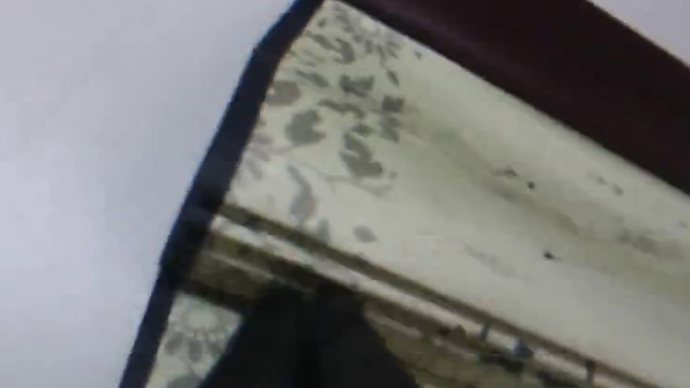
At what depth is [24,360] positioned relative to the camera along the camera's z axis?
0.120 m

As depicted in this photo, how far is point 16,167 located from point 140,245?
0.075ft

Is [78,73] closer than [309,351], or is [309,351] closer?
[309,351]

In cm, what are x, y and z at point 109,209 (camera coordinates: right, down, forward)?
(-3.7, 0.3, 12.9)

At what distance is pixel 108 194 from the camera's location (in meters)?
0.130

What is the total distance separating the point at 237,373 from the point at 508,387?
0.054 m

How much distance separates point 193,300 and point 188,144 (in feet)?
0.093

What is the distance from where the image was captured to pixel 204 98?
139 millimetres

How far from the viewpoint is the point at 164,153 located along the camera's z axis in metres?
0.135

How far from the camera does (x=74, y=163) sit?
130mm

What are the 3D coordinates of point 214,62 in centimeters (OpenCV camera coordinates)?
(-2.2, -2.3, 14.1)

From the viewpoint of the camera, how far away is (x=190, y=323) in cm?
12.0

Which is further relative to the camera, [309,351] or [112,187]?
[112,187]

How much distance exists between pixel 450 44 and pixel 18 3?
74 mm

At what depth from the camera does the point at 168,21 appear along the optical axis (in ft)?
0.462

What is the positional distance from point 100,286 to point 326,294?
0.037 metres

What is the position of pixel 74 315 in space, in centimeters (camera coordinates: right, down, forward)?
(-4.0, 1.8, 12.4)

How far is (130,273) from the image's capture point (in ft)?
0.420

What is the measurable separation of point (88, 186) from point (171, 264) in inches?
0.73

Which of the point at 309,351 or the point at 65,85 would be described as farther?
the point at 65,85

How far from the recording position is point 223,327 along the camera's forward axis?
121 mm
